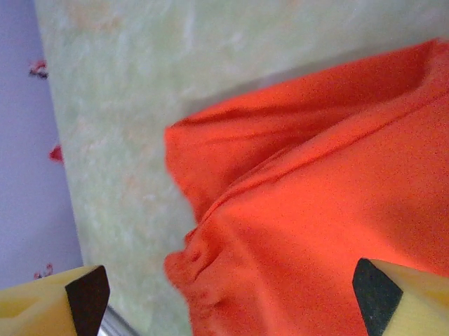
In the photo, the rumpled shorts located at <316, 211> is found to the right of the gripper.
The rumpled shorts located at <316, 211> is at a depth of 16.6 centimeters.
